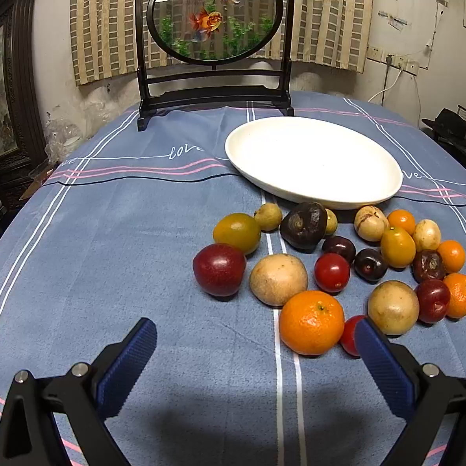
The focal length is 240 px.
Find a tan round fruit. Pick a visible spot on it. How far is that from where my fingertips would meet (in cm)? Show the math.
Where the fingertips would meet: at (253, 312), depth ≈ 13.1 cm
Tan round fruit: at (278, 278), depth ≈ 17.7 cm
Forward = object depth - fingertip depth = 17.7 - 13.1 = 4.6 cm
Right of the fingertips ≈ 1.8 cm
Down from the fingertips ≈ -1.3 cm
Distance = √(forward² + right² + down²) = √(4.6² + 1.8² + (-1.3)²) = 5.1 cm
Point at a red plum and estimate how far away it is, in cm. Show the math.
Position in the image: (219, 270)
Opposite edges: (192, 261), (243, 278)
Size in pixels = √((243 - 192)² + (278 - 261)²) = 54 px
True size ≈ 4.0 cm
Distance = focal length · true size / size in pixels = 240 · 4.0 / 54 = 17.8 cm
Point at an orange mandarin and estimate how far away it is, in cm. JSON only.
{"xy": [312, 323], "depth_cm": 14.3}
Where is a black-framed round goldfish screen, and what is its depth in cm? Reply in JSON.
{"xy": [215, 59], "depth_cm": 42.3}
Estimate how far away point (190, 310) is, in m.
0.182
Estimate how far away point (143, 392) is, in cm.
13.4
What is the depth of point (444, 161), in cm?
40.5
